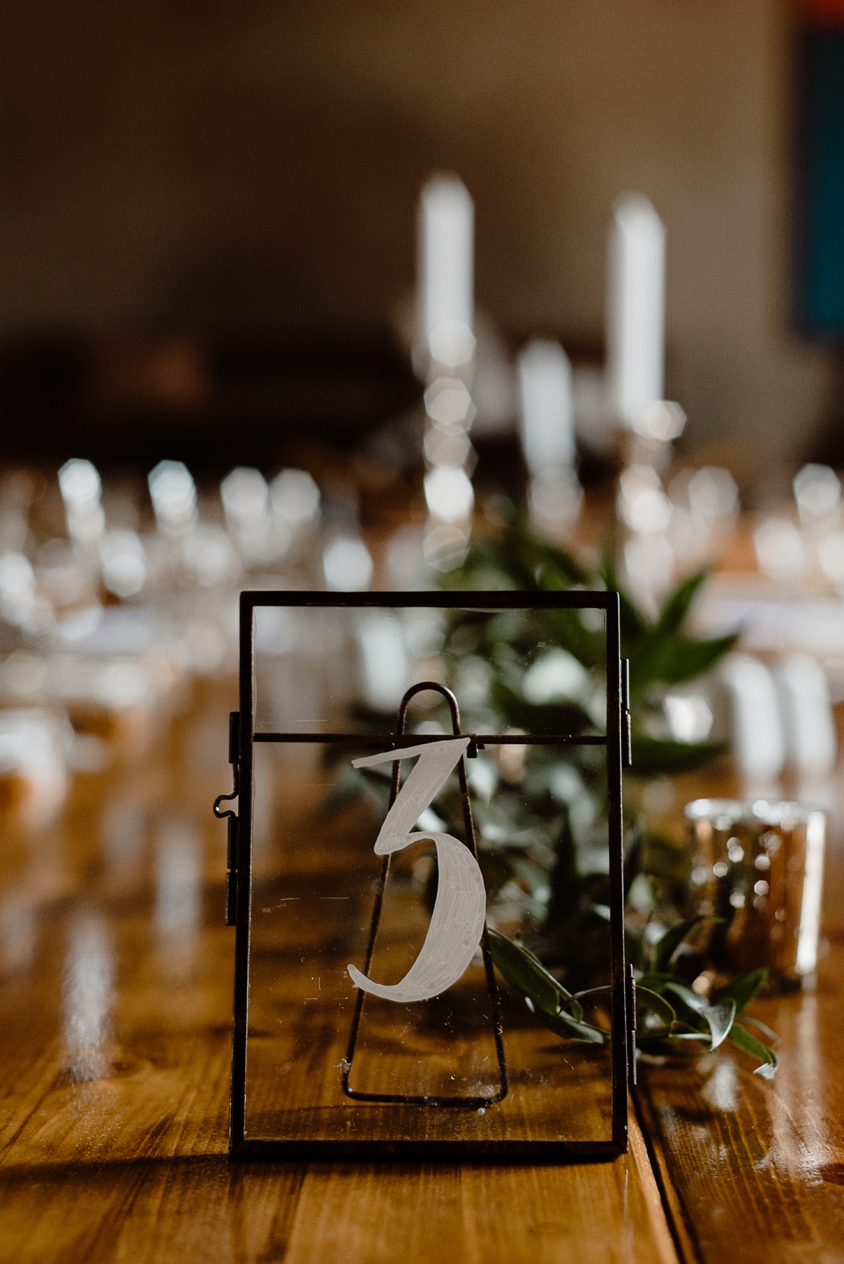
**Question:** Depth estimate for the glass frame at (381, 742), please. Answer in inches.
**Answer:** Approximately 22.6 in.

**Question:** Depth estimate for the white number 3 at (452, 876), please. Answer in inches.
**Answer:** Approximately 22.5 in.

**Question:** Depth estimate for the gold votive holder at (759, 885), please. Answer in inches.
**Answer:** Approximately 29.1 in.

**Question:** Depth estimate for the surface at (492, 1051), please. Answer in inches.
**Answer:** Approximately 22.8 in.

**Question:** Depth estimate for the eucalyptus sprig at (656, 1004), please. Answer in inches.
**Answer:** Approximately 24.3 in.

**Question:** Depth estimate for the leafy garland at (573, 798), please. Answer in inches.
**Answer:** Approximately 28.4 in.

